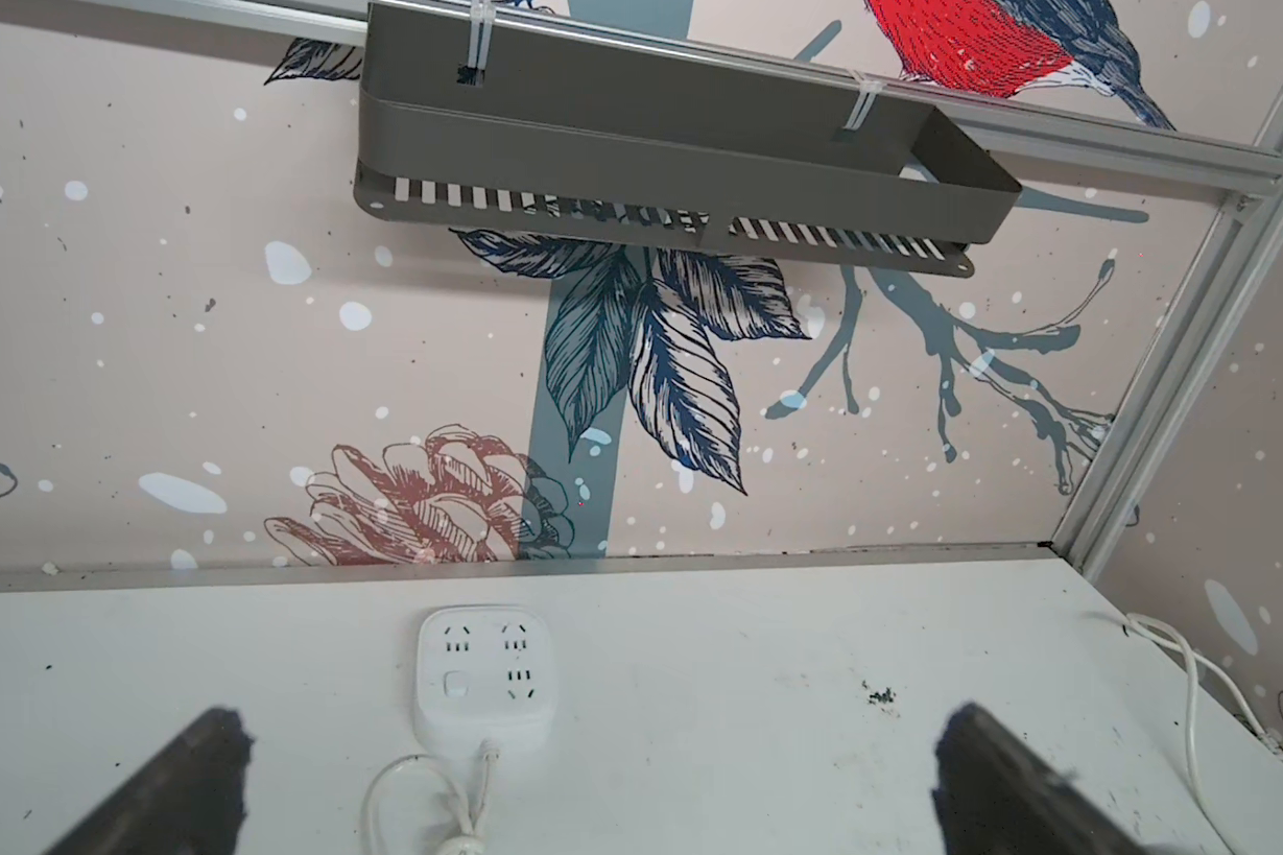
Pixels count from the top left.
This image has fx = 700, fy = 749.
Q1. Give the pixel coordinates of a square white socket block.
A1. (485, 674)

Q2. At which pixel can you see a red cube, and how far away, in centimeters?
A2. Red cube not visible.

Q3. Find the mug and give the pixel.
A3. No mug in view.

